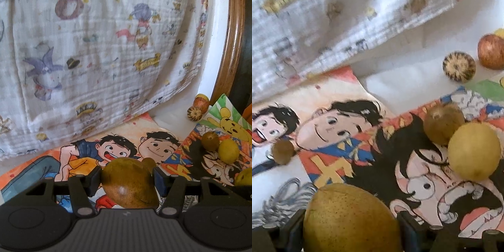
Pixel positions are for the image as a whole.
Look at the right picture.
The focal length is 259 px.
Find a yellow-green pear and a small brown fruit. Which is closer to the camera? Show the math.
Yellow-green pear: pixel (352, 235), depth ≈ 10.4 cm
Small brown fruit: pixel (283, 152), depth ≈ 28.4 cm
Compare the depths: 10.4 < 28.4
Closer to the camera: yellow-green pear
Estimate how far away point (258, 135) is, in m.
0.34
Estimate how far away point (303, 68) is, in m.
0.34
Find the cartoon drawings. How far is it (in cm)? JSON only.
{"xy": [336, 137], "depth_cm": 31.4}
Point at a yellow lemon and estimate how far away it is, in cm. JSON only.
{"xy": [474, 151], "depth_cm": 22.2}
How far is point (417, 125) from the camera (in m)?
0.31
